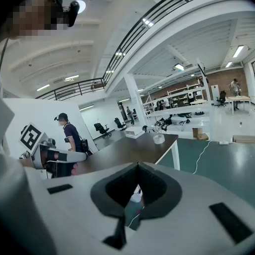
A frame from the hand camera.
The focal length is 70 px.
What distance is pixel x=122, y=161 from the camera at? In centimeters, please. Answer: The camera is 64.1 cm from pixel x=122, y=161.
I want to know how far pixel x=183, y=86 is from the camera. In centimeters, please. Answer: That's 421.9 cm.
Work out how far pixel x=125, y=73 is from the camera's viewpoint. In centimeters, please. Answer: Roughly 233.2 cm from the viewpoint.
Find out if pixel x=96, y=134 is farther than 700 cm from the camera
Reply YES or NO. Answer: NO.
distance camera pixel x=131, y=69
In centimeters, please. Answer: Pixel x=131, y=69 sits about 212.6 cm away.
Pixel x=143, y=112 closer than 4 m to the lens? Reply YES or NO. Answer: YES.
